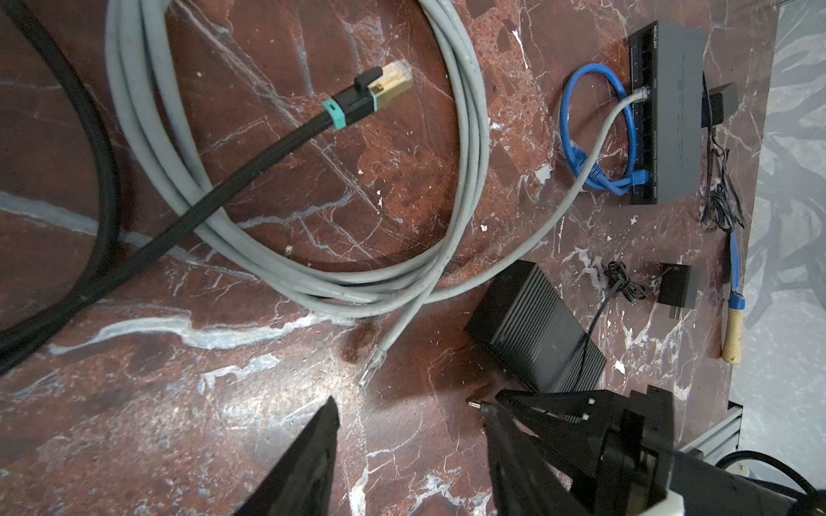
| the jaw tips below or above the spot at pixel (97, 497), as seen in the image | above |
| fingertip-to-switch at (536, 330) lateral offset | right: 0.096m |
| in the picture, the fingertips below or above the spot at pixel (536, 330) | below |
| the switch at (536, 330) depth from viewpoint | 0.219m |
